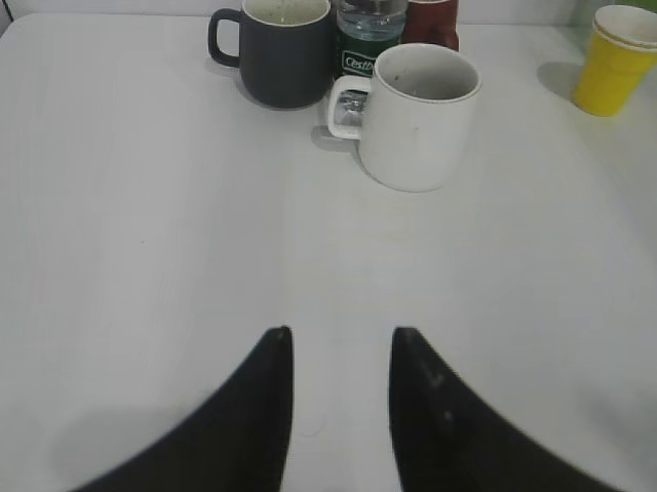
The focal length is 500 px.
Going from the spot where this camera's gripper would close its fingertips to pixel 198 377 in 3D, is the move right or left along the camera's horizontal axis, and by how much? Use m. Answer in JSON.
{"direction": "left", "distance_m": 0.080}

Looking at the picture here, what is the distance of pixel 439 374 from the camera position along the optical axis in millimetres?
94

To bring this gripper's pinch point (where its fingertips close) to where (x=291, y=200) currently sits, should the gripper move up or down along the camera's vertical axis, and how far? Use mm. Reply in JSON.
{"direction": "up", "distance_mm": 55}

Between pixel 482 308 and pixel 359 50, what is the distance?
0.791 feet

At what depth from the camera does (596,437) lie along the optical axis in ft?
0.951

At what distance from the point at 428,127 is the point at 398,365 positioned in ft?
0.970

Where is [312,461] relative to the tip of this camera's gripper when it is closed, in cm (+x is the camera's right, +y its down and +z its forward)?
(-1.1, 9.4, 15.3)

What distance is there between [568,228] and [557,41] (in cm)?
31.3

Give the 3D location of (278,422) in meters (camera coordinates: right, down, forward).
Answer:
(-0.010, 0.038, 0.098)

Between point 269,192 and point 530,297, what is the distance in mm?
211

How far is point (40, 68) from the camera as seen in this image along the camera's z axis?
511 millimetres

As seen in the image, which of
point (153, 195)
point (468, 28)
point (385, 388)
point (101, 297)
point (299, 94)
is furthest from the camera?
point (468, 28)

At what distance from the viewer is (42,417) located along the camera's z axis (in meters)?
0.282

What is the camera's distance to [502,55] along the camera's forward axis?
1.885 ft

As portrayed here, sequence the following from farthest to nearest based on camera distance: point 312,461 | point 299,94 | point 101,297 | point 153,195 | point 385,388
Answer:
1. point 299,94
2. point 153,195
3. point 101,297
4. point 385,388
5. point 312,461

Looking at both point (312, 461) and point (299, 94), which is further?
point (299, 94)

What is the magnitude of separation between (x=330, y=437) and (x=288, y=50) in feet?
1.028

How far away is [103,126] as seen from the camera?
0.454m

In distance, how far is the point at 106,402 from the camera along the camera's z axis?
0.289 meters

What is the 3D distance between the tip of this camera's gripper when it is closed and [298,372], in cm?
19.5

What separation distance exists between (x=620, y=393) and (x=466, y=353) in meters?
0.093

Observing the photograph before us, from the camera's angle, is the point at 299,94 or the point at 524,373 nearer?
the point at 524,373

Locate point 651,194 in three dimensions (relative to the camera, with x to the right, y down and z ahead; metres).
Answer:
(0.273, -0.029, 0.431)

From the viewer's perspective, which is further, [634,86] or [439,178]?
[634,86]

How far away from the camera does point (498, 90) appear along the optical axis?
52.6 cm

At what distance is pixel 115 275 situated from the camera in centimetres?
34.8

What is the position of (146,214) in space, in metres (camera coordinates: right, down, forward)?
(-0.139, -0.011, 0.386)
